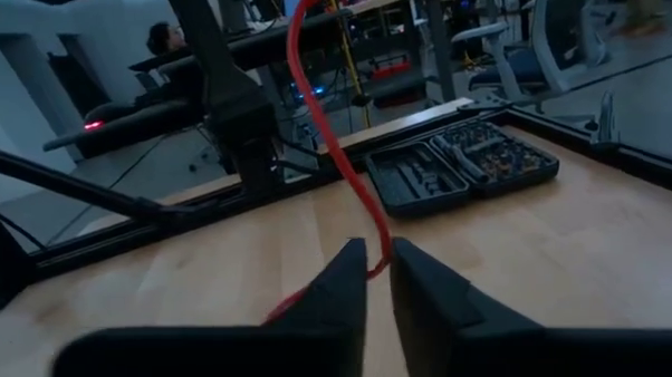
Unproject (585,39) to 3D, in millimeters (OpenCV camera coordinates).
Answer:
(1116, -666, 1586)

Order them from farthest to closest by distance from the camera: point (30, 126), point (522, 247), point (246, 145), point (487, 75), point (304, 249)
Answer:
point (30, 126)
point (487, 75)
point (246, 145)
point (304, 249)
point (522, 247)

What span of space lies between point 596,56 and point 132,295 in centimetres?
199.2

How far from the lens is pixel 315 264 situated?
352 millimetres

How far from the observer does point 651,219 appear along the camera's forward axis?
27.6cm

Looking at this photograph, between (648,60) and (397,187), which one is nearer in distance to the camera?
(397,187)

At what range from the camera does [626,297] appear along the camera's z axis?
0.22m

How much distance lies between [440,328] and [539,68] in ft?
6.15

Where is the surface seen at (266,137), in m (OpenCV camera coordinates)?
(-0.093, -0.067, 0.485)

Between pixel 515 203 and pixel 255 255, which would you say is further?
pixel 255 255

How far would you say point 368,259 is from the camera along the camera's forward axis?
1.095ft

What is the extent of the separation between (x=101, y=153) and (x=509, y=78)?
1650mm

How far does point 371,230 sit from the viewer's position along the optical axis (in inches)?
14.84

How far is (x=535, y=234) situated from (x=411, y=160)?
19.9cm

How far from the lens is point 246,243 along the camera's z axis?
16.80 inches

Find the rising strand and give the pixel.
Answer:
(383, 231)

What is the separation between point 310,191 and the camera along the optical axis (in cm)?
50.5

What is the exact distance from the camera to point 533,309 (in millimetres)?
237
